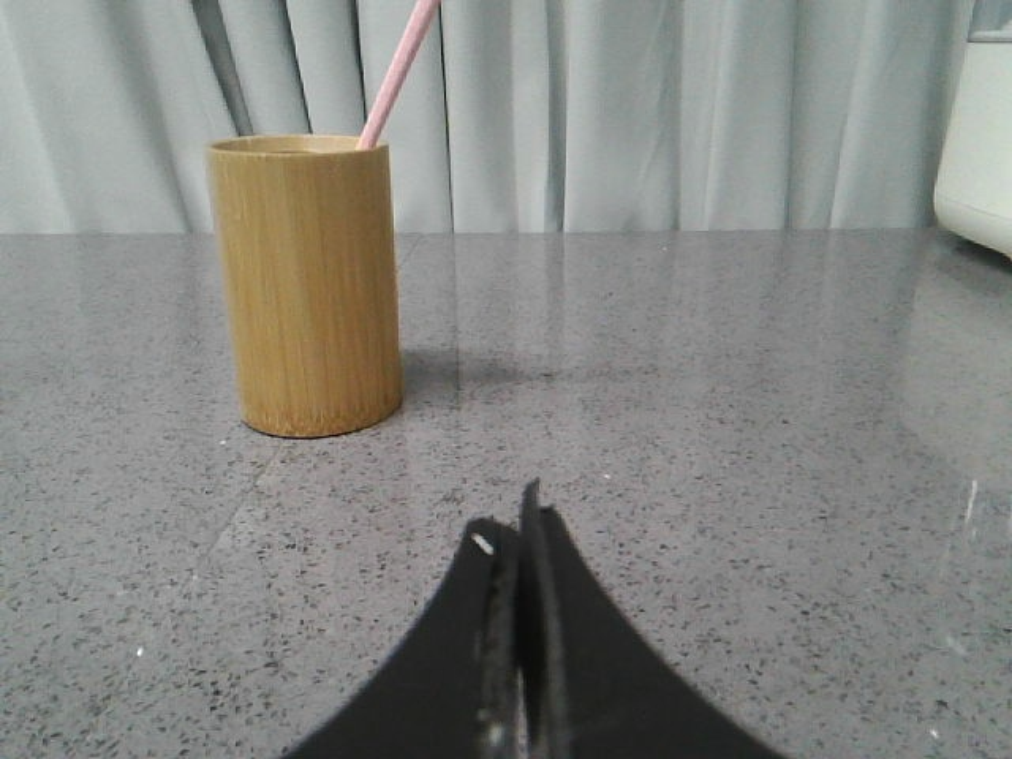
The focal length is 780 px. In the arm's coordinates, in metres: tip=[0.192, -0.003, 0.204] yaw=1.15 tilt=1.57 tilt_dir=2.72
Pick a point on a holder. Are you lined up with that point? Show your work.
Holder: pixel (310, 282)
Going straight down, the gripper lands: below the image
Error right in the image ≈ -0.087 m
Error up in the image ≈ 0.229 m
Image right, in the arm's axes = (cos(yaw), sin(yaw)) = (cos(1.15), sin(1.15)) = (0.408, 0.913)
Image up, in the arm's axes = (-sin(yaw), cos(yaw)) = (-0.913, 0.408)
Move = error right · image right + error up · image up = -0.087 · (0.408, 0.913) + 0.229 · (-0.913, 0.408) = (-0.245, 0.014) m
Goal = tip + move = (0.192, -0.003) + (-0.245, 0.014) = (-0.053, 0.011) m
Length of the move = √((-0.245)² + 0.014²) = 0.245 m
Lined up (within 0.02 m)? 0.245 ≥ 0.02, so no
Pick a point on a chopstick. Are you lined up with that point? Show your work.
Chopstick: pixel (399, 70)
Going straight down, the gripper lands: below the image
Error right in the image ≈ -0.042 m
Error up in the image ≈ 0.252 m
Image right, in the arm's axes = (cos(yaw), sin(yaw)) = (cos(1.15), sin(1.15)) = (0.408, 0.913)
Image up, in the arm's axes = (-sin(yaw), cos(yaw)) = (-0.913, 0.408)
Move = error right · image right + error up · image up = -0.042 · (0.408, 0.913) + 0.252 · (-0.913, 0.408) = (-0.247, 0.064) m
Goal = tip + move = (0.192, -0.003) + (-0.247, 0.064) = (-0.055, 0.061) m
Length of the move = √((-0.247)² + 0.064²) = 0.255 m
Lined up (within 0.02 m)? 0.255 ≥ 0.02, so no
